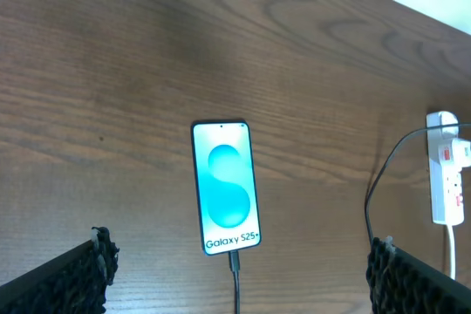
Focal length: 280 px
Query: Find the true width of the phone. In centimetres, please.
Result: 7.3 cm
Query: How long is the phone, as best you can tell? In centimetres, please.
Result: 15.8 cm
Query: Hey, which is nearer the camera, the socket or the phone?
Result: the phone
